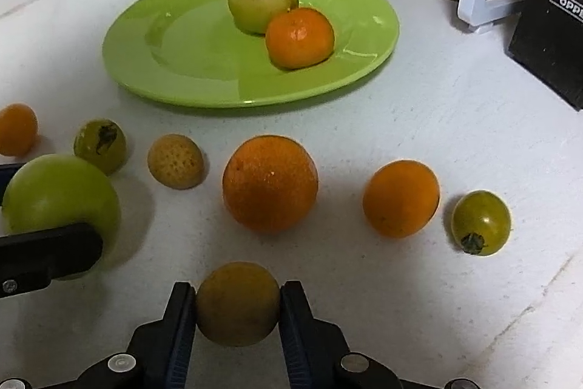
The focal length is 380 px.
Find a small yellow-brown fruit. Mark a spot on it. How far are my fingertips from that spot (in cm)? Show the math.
Where the fingertips would meet: pixel (239, 294), depth ≈ 12.9 cm
Small yellow-brown fruit: pixel (237, 302), depth ≈ 10.4 cm
Forward = object depth - fingertip depth = 10.4 - 12.9 = -2.5 cm
Right of the fingertips ≈ -0.1 cm
Down from the fingertips ≈ -0.5 cm
Total distance = √(forward² + right² + down²) = √((-2.5)² + (-0.1)² + (-0.5)²) = 2.6 cm
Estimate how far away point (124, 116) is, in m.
0.227
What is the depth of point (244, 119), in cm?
21.0
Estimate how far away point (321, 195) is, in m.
0.173
